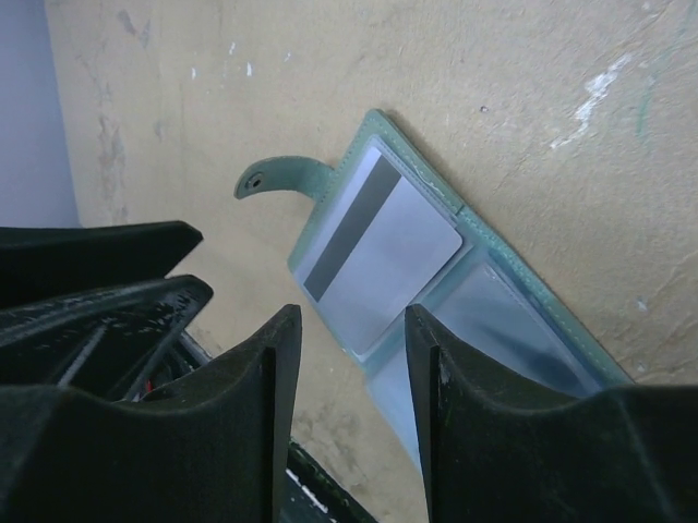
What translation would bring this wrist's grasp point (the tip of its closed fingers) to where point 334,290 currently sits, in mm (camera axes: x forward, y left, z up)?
(59, 10, 5)

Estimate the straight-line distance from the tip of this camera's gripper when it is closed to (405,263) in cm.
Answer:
3.6

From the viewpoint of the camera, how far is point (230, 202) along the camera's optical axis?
28.8 cm

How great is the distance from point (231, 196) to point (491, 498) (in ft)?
0.849

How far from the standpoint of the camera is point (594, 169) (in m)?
0.126

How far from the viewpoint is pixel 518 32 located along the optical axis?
0.134m

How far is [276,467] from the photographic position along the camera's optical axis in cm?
9.9

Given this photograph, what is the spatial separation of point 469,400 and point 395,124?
0.415 feet

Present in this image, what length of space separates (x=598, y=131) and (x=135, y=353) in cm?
17.0

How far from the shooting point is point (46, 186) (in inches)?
23.97

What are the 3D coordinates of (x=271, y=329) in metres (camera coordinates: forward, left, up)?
(0.117, 0.023, -0.017)

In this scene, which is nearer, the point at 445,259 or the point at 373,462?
the point at 445,259

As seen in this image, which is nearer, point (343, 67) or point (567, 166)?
point (567, 166)

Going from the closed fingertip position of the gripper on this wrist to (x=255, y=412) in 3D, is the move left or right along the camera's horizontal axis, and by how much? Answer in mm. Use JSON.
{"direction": "left", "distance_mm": 18}

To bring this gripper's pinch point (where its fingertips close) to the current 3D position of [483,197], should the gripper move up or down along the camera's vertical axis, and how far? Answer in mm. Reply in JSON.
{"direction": "up", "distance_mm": 41}

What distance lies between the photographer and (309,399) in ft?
0.880

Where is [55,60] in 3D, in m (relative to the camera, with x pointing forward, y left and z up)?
(0.544, 0.387, 0.266)

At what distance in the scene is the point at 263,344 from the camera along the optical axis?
104 millimetres

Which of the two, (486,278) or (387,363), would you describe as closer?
(486,278)

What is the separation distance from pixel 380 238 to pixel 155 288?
88 mm

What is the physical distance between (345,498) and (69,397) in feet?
0.869

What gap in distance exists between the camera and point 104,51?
1.339 ft

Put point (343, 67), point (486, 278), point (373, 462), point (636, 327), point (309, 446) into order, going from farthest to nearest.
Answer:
point (309, 446), point (373, 462), point (343, 67), point (486, 278), point (636, 327)

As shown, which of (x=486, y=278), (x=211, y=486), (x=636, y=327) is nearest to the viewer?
(x=211, y=486)

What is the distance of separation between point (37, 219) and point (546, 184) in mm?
712

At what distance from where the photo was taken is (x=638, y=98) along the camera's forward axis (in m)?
0.115

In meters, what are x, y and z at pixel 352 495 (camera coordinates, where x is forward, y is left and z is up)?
(0.256, 0.002, -0.137)
